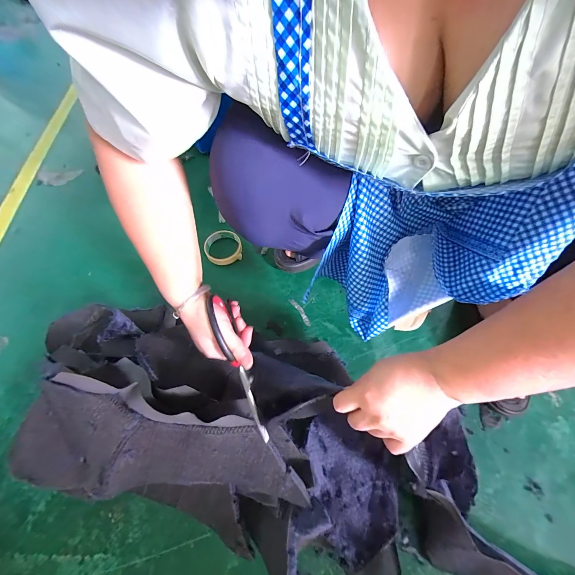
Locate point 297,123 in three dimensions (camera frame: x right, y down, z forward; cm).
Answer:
(0.7, -12.1, 19.7)

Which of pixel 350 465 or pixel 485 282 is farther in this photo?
pixel 350 465

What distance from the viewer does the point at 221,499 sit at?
1.288 ft

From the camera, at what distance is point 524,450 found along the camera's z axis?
1.504ft

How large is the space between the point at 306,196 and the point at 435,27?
5.54 inches

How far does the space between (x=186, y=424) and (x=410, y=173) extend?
1.233ft

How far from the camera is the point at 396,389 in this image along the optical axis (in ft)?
0.823

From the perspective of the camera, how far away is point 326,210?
0.902ft

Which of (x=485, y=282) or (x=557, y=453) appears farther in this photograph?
(x=557, y=453)

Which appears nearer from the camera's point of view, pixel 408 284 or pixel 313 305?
pixel 408 284

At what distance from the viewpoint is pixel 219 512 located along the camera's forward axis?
394 millimetres

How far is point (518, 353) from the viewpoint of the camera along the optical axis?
20.8 cm

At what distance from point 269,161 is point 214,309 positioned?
0.569 feet

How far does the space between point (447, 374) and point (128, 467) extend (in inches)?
16.30

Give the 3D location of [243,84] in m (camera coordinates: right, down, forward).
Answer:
(-0.031, -0.140, 0.185)

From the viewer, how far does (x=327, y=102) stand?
176mm

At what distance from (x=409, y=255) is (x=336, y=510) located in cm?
37.4

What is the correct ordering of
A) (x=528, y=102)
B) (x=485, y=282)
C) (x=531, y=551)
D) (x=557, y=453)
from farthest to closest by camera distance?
(x=557, y=453)
(x=531, y=551)
(x=485, y=282)
(x=528, y=102)

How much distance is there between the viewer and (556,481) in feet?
1.436

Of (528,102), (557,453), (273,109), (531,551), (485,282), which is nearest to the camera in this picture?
(528,102)

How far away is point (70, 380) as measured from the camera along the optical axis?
0.310 metres

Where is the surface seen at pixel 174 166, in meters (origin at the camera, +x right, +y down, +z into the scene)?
(-0.131, -0.141, 0.311)

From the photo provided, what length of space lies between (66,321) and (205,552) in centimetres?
46.1
